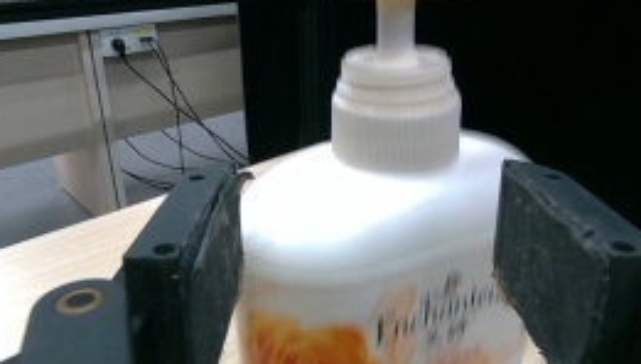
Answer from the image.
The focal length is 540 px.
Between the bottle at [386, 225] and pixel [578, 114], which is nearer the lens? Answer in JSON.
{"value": "bottle at [386, 225]"}
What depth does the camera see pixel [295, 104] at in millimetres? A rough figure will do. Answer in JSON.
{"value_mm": 1550}
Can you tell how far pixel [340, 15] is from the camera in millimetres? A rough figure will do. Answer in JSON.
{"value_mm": 1427}
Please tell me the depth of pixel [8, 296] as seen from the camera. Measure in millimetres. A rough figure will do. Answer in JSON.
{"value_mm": 462}
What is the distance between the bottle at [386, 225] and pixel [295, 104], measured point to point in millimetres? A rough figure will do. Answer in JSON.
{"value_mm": 1437}
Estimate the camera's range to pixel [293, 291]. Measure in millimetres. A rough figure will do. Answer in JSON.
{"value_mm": 134}
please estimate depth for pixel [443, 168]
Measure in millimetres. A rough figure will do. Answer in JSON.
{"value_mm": 145}
